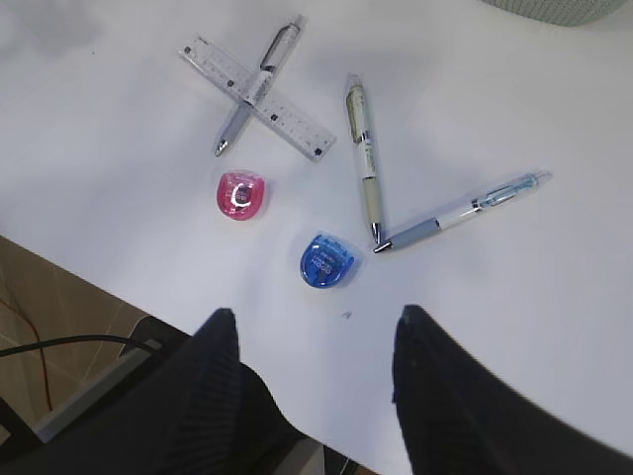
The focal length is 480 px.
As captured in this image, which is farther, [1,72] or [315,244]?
[1,72]

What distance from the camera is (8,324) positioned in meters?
1.249

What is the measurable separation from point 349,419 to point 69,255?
11.20 inches

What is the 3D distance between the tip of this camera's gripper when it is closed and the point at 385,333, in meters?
0.279

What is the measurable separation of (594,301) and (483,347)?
0.089 meters

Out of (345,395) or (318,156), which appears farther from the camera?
(318,156)

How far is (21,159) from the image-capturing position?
467 millimetres

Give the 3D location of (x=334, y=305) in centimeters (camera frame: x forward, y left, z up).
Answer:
(39.7, -1.3, -7.1)

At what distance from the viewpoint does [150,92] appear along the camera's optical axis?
45.8cm

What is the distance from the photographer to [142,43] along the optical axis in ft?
1.539

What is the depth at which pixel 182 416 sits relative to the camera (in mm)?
74

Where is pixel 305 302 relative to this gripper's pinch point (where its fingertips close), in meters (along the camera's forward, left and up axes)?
(0.280, 0.010, -0.044)

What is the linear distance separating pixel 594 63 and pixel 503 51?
7.2 cm

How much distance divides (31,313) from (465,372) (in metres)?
1.399

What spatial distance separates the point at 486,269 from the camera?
0.383 m

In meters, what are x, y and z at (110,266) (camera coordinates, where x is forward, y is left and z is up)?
(0.434, 0.185, -0.043)

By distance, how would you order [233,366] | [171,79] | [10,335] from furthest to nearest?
[10,335] → [171,79] → [233,366]

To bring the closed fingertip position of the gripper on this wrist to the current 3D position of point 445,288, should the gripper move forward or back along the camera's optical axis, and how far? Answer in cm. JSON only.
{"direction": "forward", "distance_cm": 26.5}

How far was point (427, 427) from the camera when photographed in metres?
0.092

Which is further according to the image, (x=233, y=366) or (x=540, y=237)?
(x=540, y=237)

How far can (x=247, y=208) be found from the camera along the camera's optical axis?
15.93 inches

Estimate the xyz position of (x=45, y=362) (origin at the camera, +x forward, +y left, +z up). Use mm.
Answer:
(1203, 672, -354)

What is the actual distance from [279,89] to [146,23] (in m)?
0.153

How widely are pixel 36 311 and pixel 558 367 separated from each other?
49.64 inches

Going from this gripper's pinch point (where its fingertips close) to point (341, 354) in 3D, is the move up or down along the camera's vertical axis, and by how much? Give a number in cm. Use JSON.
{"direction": "down", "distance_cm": 8.4}

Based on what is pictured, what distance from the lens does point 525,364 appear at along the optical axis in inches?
14.45

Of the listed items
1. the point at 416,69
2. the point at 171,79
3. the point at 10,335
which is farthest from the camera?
the point at 10,335
